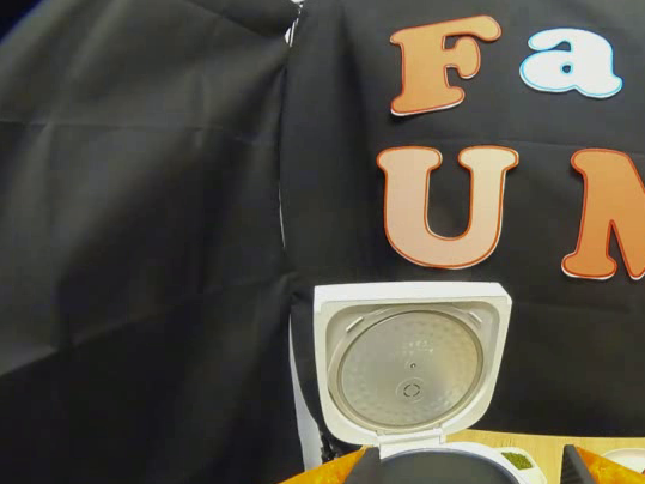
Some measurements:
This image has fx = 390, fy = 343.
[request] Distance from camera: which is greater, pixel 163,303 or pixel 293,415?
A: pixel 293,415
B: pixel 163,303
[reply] A
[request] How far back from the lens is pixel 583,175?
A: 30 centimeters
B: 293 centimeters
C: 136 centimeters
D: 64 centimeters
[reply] D
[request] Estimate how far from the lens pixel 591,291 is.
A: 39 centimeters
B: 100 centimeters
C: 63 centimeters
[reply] C
